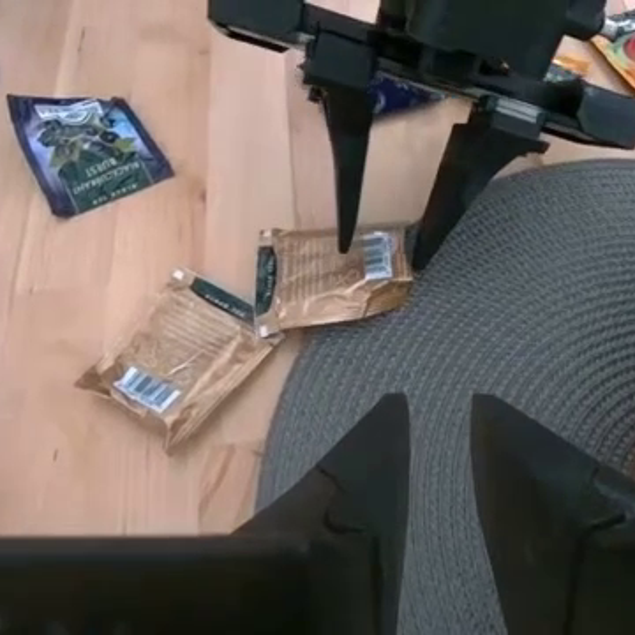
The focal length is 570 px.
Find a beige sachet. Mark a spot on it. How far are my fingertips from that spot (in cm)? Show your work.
Where the fingertips would meet: pixel (446, 419), depth ~ 10.9 cm
Beige sachet: pixel (193, 351), depth ~ 25.3 cm
Ahead = object depth - fingertip depth = 25.3 - 10.9 = 14.4 cm
Right of the fingertips ~ -9.8 cm
Down from the fingertips ~ -0.5 cm
Total distance = sqrt(ahead**2 + right**2 + down**2) = sqrt(14.4**2 + (-9.8)**2 + (-0.5)**2) = 17.4 cm
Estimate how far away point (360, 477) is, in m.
0.07
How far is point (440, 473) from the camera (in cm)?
23.7
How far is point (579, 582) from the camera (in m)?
0.06
